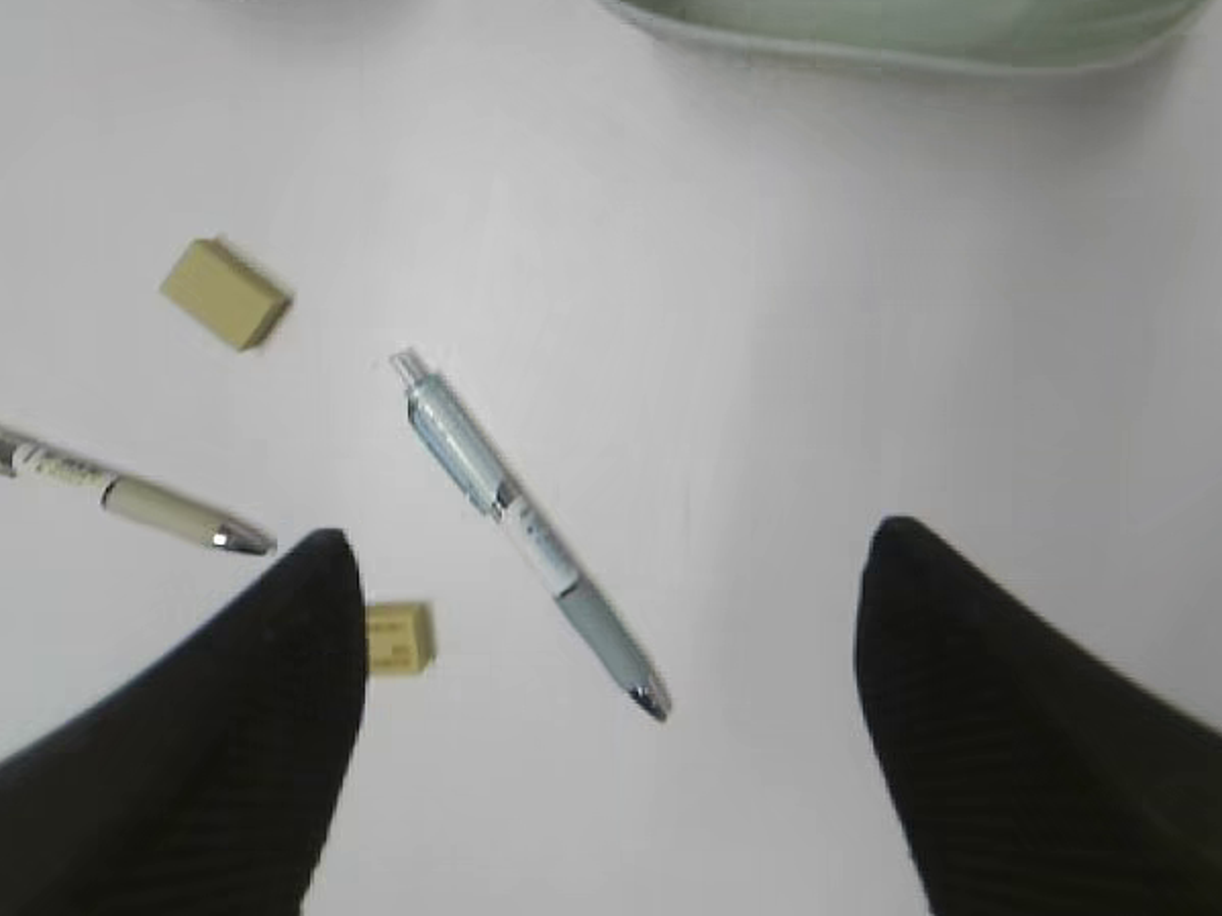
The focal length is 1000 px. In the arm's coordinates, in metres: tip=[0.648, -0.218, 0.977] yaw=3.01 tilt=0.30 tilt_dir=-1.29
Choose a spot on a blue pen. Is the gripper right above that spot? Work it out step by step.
Blue pen: pixel (529, 529)
Going straight down, the gripper lands at: (678, 374)
Offset right in the picture ~ -0.047 m
Offset up in the picture ~ -0.050 m
Picture right, in the arm's axes = (cos(yaw), sin(yaw)) = (cos(3.01), sin(3.01)) = (-0.991, 0.131)
Picture up, in the arm's axes = (-sin(yaw), cos(yaw)) = (-0.131, -0.991)
Move = offset right * picture right + offset up * picture up = -0.047 * (-0.991, 0.131) + (-0.050) * (-0.131, -0.991) = (0.053, 0.043) m
Target = tip + move = (0.648, -0.218) + (0.053, 0.043) = (0.701, -0.175) m
Length of the move = sqrt(0.053**2 + 0.043**2) = 0.068 m
Lined up (within 0.02 m)? 0.068 >= 0.02, so no
